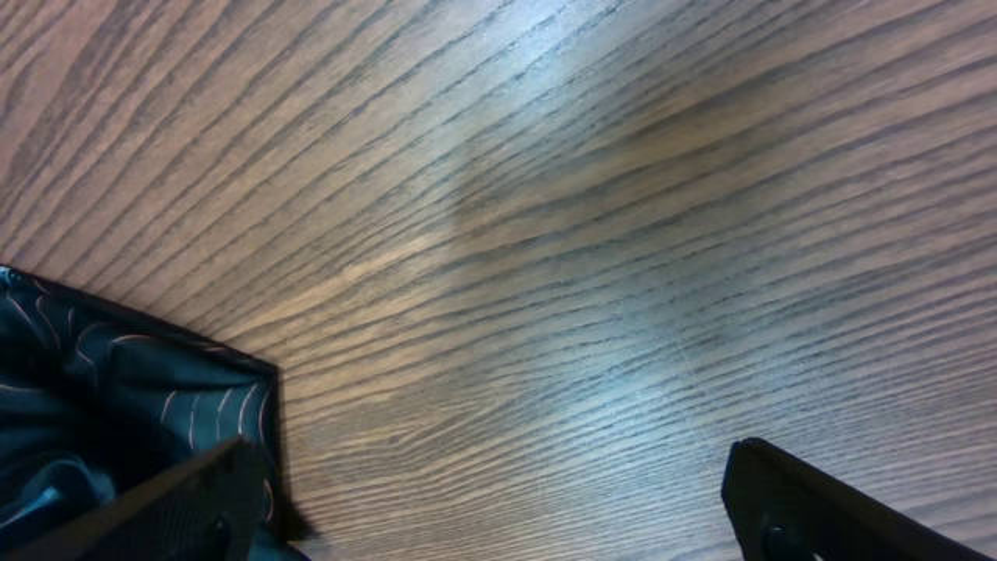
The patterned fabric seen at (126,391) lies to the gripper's left.
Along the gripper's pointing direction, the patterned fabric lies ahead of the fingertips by one hundred one millimetres.
